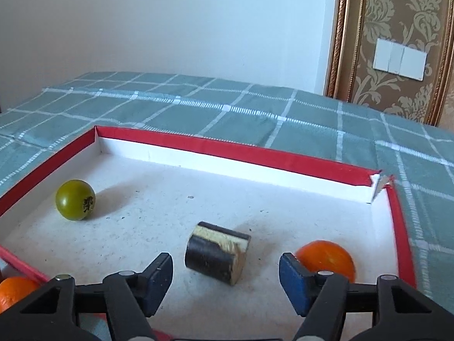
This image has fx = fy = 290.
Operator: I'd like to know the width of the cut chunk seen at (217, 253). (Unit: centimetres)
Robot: approximately 3.7 centimetres
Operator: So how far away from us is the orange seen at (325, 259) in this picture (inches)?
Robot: approximately 6.5 inches
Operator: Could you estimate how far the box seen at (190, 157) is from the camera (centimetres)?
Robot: approximately 28.9 centimetres
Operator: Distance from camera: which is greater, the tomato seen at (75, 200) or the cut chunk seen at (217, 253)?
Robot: the tomato
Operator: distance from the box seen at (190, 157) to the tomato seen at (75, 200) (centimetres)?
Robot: approximately 12.4 centimetres
